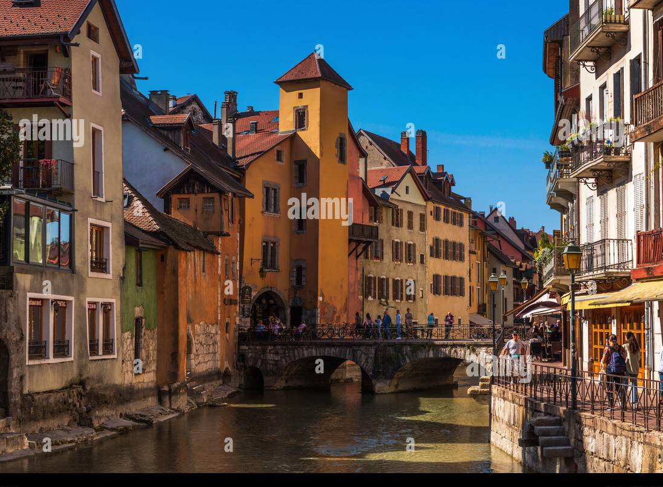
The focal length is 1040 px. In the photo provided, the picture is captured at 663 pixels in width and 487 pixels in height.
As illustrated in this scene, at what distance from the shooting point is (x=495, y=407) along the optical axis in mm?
29546

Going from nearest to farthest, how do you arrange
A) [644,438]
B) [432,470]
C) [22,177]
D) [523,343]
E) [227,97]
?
[644,438], [432,470], [22,177], [523,343], [227,97]

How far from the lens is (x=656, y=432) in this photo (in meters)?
16.1

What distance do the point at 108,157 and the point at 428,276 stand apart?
45.0m

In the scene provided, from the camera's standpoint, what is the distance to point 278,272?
58.9 metres

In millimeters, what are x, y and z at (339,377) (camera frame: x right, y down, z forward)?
(457, 7837, 60928)

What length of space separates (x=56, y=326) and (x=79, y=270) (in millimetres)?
2243

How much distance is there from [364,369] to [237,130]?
72.6 ft

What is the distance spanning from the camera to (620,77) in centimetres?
2909

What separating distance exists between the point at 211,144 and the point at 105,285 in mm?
25055

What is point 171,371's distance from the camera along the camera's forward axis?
39777 millimetres

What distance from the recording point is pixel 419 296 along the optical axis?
75.7 m

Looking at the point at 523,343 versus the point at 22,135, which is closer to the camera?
the point at 22,135

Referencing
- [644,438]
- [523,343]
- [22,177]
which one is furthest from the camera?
[523,343]

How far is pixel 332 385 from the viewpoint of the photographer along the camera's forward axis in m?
58.4

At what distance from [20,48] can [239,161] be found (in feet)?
84.1

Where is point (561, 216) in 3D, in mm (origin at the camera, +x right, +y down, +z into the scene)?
(9984, -1183, 45417)

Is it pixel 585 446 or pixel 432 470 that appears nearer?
pixel 585 446

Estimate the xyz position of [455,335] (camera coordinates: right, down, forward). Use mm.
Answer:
(7666, 5712, 64931)

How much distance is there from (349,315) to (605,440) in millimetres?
46484

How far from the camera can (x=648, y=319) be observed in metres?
26.3

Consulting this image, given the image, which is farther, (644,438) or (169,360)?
(169,360)

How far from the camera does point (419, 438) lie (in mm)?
32659
